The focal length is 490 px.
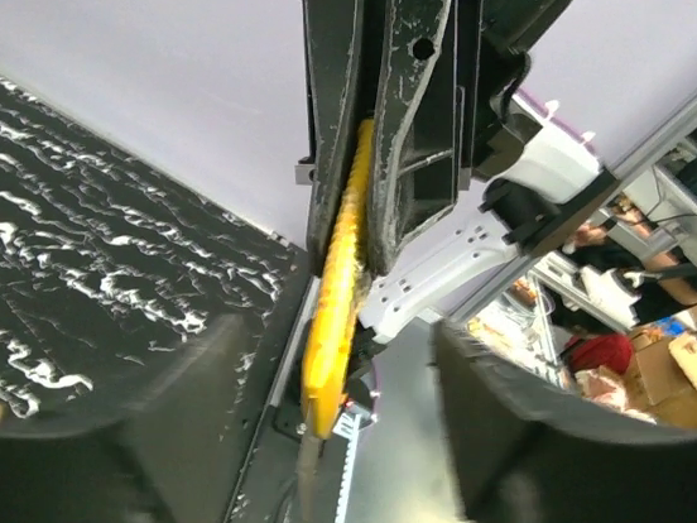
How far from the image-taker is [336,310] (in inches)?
4.94

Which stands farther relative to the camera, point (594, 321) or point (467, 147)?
point (594, 321)

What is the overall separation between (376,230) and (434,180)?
0.220ft

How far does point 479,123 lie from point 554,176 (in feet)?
0.656

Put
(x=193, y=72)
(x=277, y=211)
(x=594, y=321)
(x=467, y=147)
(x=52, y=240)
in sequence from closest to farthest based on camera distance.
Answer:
(x=467, y=147) < (x=52, y=240) < (x=193, y=72) < (x=277, y=211) < (x=594, y=321)

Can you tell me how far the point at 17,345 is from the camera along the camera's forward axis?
50.4 cm

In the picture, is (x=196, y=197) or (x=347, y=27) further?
(x=196, y=197)

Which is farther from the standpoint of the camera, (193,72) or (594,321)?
(594,321)

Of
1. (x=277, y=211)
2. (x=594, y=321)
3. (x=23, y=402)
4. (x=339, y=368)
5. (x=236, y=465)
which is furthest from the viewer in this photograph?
(x=594, y=321)

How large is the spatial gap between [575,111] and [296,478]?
0.619 metres

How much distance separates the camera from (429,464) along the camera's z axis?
2.307ft

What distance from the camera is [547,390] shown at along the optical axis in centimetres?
9.0

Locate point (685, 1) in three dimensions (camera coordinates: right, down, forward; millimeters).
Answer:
(417, -322, 611)

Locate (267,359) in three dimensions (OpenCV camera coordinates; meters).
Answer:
(-0.112, 0.134, 0.672)

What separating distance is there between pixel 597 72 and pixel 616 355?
98.92 inches

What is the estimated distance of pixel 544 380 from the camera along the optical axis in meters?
0.094

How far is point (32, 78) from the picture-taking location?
0.785 m

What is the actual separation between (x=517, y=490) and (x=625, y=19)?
2.384ft

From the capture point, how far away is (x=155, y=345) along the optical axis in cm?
59.3

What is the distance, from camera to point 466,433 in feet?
0.372

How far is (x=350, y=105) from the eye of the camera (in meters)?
0.165

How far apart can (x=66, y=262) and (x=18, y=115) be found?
11.17 inches

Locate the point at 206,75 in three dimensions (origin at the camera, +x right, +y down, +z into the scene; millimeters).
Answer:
(-222, -292, 763)
